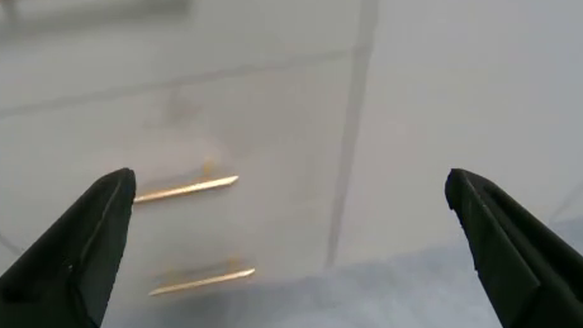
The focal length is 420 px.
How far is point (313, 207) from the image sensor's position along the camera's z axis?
1.968 feet

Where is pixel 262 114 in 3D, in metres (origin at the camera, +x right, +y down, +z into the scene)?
(-0.030, -0.051, 0.437)

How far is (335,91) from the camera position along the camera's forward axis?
44.0 cm

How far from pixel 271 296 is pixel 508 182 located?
0.465 metres

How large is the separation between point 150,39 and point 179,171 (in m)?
0.169

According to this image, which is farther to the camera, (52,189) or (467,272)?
(467,272)

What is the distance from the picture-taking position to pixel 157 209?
19.99 inches

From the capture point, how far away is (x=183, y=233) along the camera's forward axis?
566 mm

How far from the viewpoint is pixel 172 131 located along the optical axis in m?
0.420

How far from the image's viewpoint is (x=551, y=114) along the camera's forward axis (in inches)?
22.77

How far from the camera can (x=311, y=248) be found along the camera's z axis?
2.310ft

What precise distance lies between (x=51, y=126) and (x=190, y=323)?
1.739ft

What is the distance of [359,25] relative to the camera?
38.6 centimetres

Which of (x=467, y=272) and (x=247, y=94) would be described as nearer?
(x=247, y=94)

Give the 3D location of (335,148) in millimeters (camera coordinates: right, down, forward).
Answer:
(53, -18, 512)

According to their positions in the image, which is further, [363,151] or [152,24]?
[363,151]

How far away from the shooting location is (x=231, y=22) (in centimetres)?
34.8

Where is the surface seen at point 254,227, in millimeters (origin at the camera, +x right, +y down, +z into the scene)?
(-54, 92, 599)

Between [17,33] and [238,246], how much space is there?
41.9 centimetres

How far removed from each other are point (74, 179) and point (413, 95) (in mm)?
383

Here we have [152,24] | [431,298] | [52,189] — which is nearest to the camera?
[152,24]

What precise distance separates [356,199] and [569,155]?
1.163 feet

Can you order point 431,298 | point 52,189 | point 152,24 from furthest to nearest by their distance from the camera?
point 431,298 → point 52,189 → point 152,24
